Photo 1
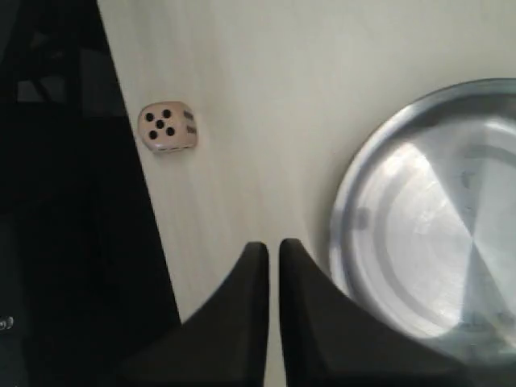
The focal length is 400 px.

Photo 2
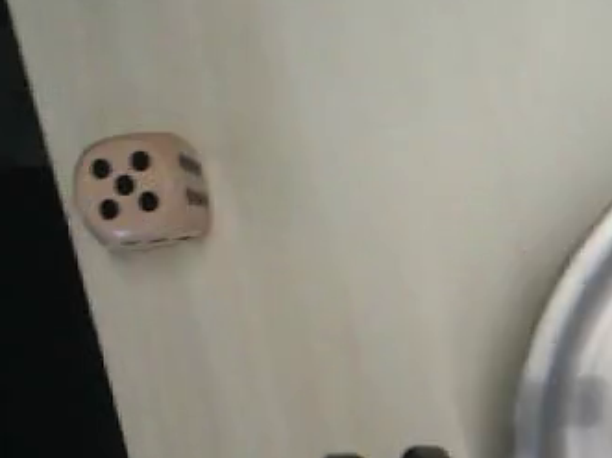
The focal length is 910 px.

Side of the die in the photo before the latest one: left.
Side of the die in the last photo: left.
